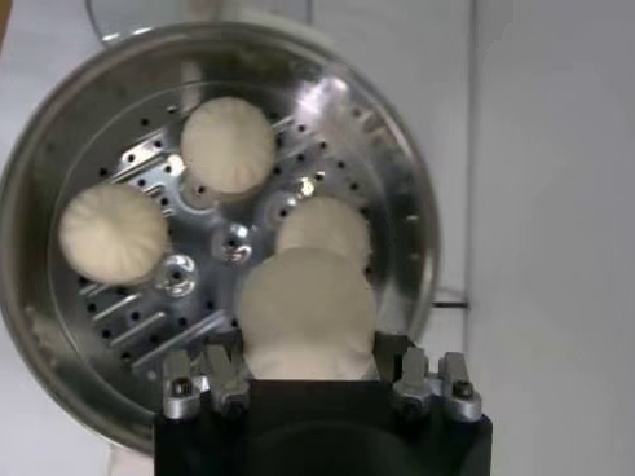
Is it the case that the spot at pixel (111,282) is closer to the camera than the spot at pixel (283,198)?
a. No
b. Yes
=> b.
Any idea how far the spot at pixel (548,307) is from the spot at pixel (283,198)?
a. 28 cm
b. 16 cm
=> a.
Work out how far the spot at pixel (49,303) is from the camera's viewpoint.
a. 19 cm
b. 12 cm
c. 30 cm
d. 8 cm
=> c.
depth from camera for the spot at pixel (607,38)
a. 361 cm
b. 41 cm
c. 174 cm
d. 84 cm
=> b.
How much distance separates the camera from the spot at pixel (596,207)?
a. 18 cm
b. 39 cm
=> b.
